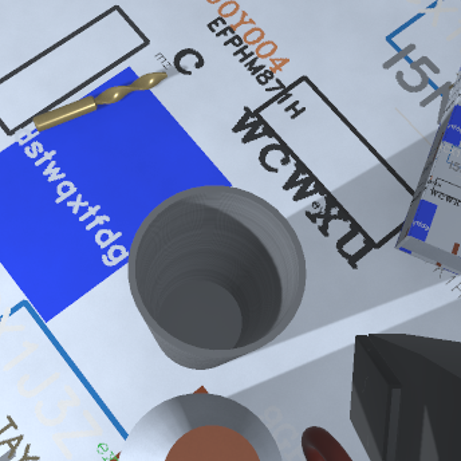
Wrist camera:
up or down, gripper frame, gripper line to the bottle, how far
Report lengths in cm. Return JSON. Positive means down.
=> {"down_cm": 5.6}
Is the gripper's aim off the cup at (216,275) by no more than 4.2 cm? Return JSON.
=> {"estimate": false}
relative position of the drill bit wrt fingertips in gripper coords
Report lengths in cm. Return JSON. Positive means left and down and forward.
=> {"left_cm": 4.9, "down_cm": -3.5, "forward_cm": 32.2}
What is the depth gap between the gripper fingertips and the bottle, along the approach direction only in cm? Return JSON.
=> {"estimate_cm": 7.9}
